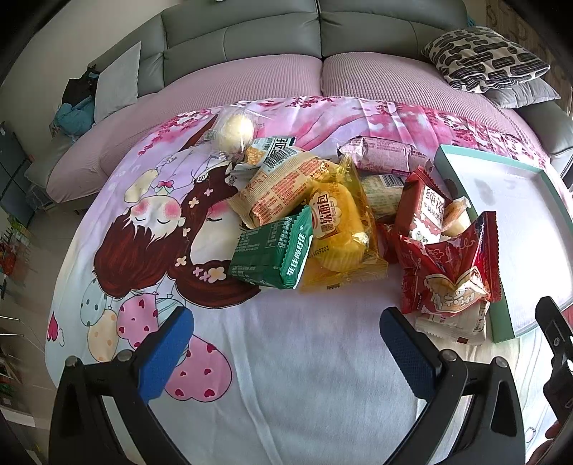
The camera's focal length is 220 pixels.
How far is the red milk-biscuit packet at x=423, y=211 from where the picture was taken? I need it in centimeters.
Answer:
15.3 cm
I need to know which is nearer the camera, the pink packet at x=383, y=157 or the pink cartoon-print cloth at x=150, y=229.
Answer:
The pink packet
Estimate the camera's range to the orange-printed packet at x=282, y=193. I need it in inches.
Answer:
7.5 in
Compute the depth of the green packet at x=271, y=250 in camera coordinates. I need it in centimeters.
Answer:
13.9 cm
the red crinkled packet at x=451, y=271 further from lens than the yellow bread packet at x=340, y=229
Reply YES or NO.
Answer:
NO
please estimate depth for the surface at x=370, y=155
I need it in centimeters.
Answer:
19.2 cm
